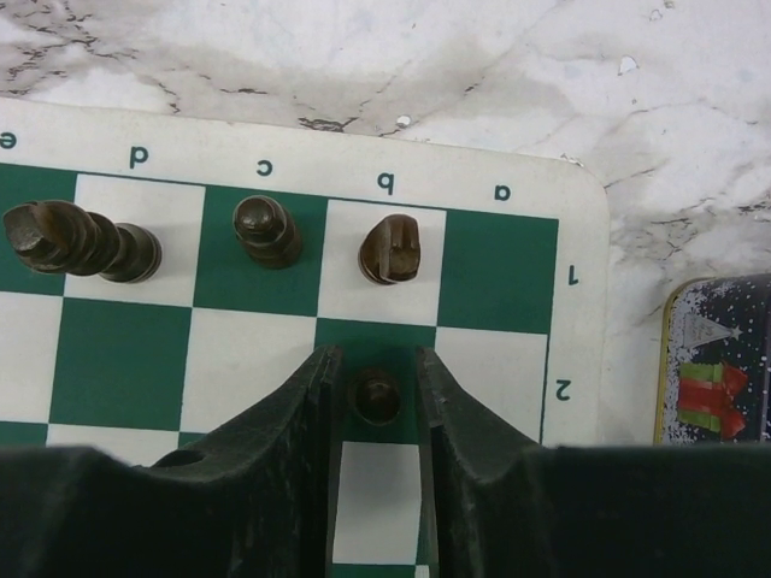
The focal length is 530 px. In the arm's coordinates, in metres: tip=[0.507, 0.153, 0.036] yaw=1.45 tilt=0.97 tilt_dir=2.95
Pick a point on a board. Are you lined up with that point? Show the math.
Board: pixel (34, 358)
Going straight down, the gripper lands at: (376, 357)
Offset right in the image ≈ -0.100 m
Offset up in the image ≈ 0.000 m
Image right, in the arm's axes = (cos(yaw), sin(yaw)) = (cos(1.45), sin(1.45)) = (0.121, 0.993)
Image up, in the arm's axes = (-sin(yaw), cos(yaw)) = (-0.993, 0.121)
Move = offset right × image right + offset up × image up = -0.100 × (0.121, 0.993) + 0.000 × (-0.993, 0.121) = (-0.012, -0.099) m
New position = tip + move = (0.507, 0.153) + (-0.012, -0.099) = (0.495, 0.054) m
Length of the move = √((-0.012)² + (-0.099)²) = 0.100 m
Lined up (within 0.02 m)? 0.100 ≥ 0.02, so no
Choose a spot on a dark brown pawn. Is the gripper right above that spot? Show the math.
Dark brown pawn: pixel (268, 234)
Going straight down, the gripper lands at: (376, 357)
Offset right in the image ≈ -0.027 m
Offset up in the image ≈ 0.029 m
Image right, in the arm's axes = (cos(yaw), sin(yaw)) = (cos(1.45), sin(1.45)) = (0.121, 0.993)
Image up, in the arm's axes = (-sin(yaw), cos(yaw)) = (-0.993, 0.121)
Move = offset right × image right + offset up × image up = -0.027 × (0.121, 0.993) + 0.029 × (-0.993, 0.121) = (-0.032, -0.023) m
New position = tip + move = (0.507, 0.153) + (-0.032, -0.023) = (0.475, 0.130) m
Length of the move = √((-0.032)² + (-0.023)²) = 0.039 m
Lined up (within 0.02 m)? 0.039 ≥ 0.02, so no
